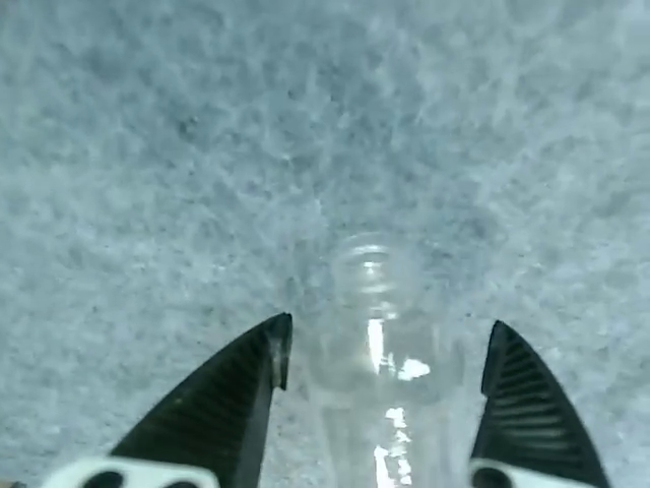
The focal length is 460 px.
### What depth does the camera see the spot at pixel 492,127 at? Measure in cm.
11.0 cm.

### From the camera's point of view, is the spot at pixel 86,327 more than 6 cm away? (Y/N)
Y.

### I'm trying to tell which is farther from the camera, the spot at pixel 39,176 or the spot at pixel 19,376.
The spot at pixel 19,376.

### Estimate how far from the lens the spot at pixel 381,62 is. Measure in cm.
10.6 cm.

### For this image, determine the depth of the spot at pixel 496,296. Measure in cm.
13.0 cm.

